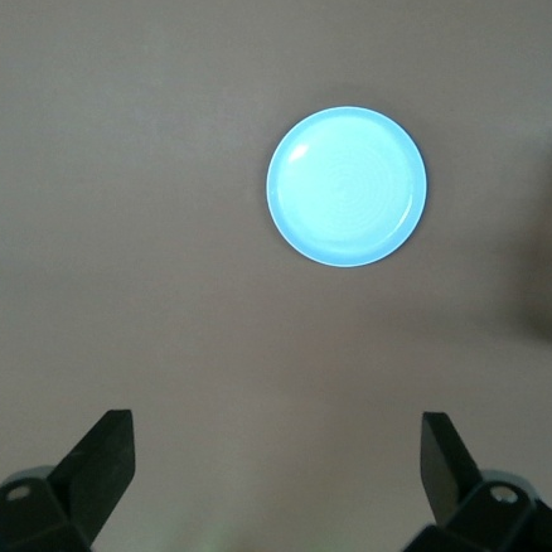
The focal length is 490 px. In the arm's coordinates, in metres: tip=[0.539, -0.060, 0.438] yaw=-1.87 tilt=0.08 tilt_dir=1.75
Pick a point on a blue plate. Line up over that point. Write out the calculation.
Blue plate: pixel (347, 179)
Spot straight below the gripper: (326, 261)
Offset right in the image ≈ 0.027 m
Offset up in the image ≈ 0.097 m
Image right, in the arm's axes = (cos(yaw), sin(yaw)) = (cos(-1.87), sin(-1.87)) = (-0.295, -0.956)
Image up, in the arm's axes = (-sin(yaw), cos(yaw)) = (0.956, -0.295)
Move = offset right × image right + offset up × image up = 0.027 × (-0.295, -0.956) + 0.097 × (0.956, -0.295) = (0.085, -0.054) m
Goal = tip + move = (0.539, -0.060) + (0.085, -0.054) = (0.624, -0.114) m
Length of the move = √(0.085² + (-0.054)²) = 0.101 m
Lined up to begin with (within 0.02 m)? 0.101 ≥ 0.02, so no
